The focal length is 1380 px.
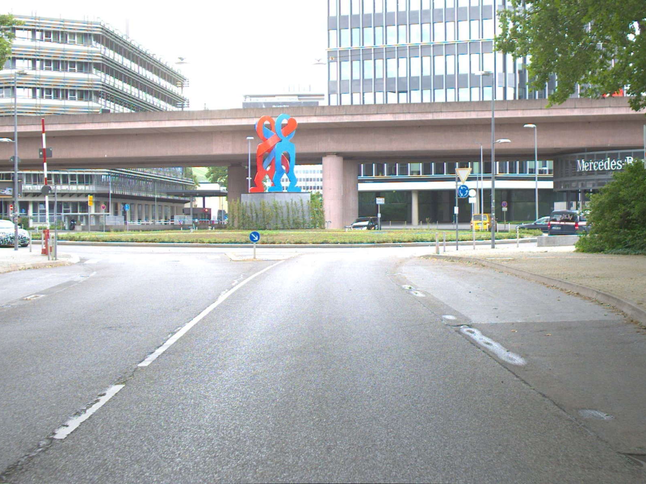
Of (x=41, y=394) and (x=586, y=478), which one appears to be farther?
(x=41, y=394)

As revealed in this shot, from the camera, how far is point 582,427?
34.6 ft

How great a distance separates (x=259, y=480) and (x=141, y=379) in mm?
5121

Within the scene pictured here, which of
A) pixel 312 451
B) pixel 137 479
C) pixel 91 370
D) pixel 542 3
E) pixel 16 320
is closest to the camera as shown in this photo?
pixel 137 479

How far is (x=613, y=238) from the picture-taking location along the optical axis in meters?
54.6

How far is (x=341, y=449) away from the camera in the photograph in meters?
9.22

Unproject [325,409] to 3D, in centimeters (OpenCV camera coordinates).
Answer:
(2, 136, 1128)

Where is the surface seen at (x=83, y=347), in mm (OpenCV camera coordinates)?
(-2868, 1257, 16600)

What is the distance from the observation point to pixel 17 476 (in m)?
8.11

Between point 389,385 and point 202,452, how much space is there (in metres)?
4.25

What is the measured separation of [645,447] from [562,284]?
865 inches

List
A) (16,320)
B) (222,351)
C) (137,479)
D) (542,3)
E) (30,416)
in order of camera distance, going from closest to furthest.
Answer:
(137,479)
(30,416)
(222,351)
(16,320)
(542,3)

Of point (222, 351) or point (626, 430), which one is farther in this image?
point (222, 351)

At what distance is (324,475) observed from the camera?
327 inches

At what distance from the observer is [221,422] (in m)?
10.4

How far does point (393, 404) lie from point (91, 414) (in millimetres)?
2533

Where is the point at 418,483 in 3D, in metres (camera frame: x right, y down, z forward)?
(0.56, 1.40, 8.10)

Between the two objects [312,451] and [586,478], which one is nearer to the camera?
[586,478]

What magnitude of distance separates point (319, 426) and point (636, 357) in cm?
666

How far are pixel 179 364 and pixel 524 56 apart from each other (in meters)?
39.5

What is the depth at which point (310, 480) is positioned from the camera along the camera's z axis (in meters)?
8.14

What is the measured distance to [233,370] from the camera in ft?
46.1

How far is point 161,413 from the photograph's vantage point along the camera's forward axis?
10779 mm
